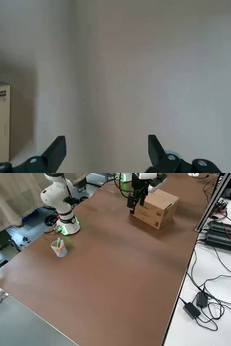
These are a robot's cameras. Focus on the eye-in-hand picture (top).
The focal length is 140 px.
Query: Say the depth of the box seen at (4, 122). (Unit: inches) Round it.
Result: Around 20 inches
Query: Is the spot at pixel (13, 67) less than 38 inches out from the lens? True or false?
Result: True
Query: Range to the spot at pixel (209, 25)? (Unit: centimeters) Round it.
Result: Around 55 centimeters
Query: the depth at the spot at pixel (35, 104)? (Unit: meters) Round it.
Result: Around 0.57 meters
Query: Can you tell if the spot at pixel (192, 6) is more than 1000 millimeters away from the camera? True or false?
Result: False
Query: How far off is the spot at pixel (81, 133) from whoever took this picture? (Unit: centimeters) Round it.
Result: Around 58 centimeters
